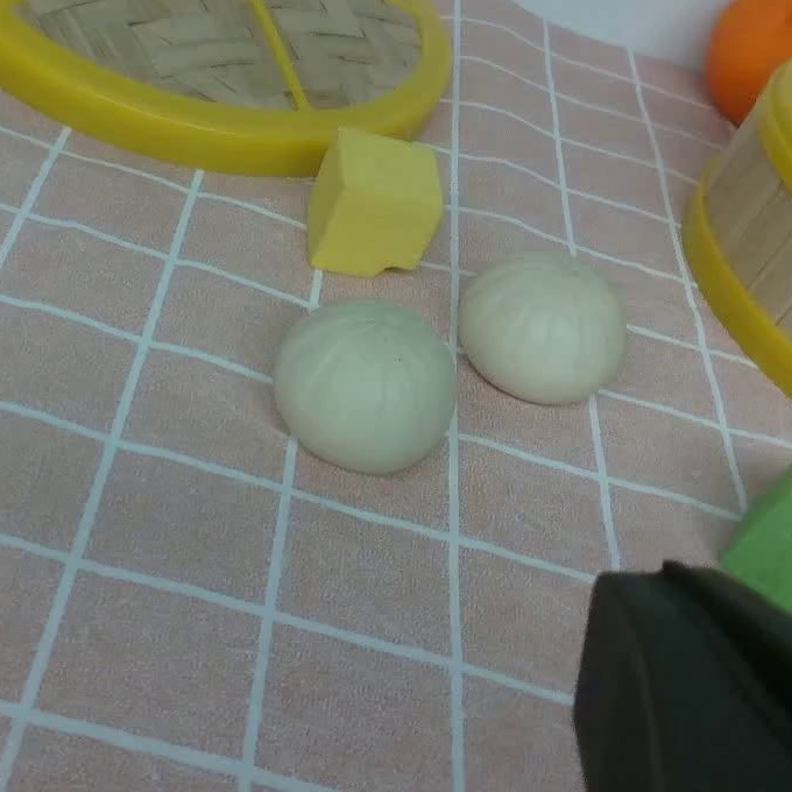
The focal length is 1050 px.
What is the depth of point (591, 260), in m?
0.40
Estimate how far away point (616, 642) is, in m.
0.10
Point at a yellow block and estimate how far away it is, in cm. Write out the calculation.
Location: (376, 190)
Edge pixels: (358, 275), (392, 139)
Span in the image = sqrt((392 - 358)**2 + (275 - 139)**2) = 140 px
Physical span ~ 4.6 cm
Depth = focal length * physical span / span in the image = 1050 * 4.6 / 140 = 34.5 cm
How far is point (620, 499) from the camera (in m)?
0.32
